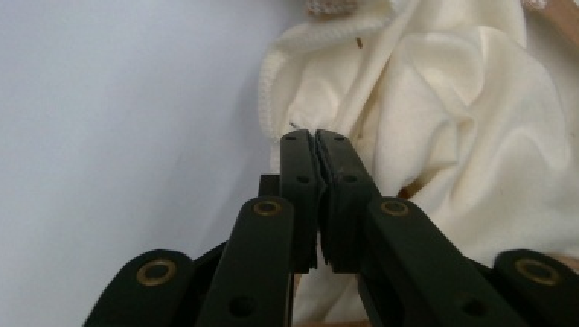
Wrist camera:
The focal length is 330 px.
Q1. What distance separates the cream cloth at 453,113 from point 252,102? A rough figure will do.
A1. approx. 8cm

Q2. Relative to the camera, is the cream cloth at 453,113 nearer than point 316,301?
A2. no

Q3. Based on this photo, what's the distance between point 98,172 and point 335,259? A rough figure will do.
A3. approx. 10cm

Q4. How far into the scene is point 497,201, counting from the camera? A rough figure will do.
A4. approx. 13cm

Q5. In terms of depth, which comes first from the camera: point 335,259 or point 98,172?
A5. point 335,259

Q6. How far away from the viewer does point 34,222 sit? A rough figure will do.
A6. approx. 12cm

Q7. What's the camera depth reading for point 252,102? A rough figure will do.
A7. approx. 13cm

Q8. camera to point 38,119 distance pls
A rough figure will do.
A8. approx. 13cm

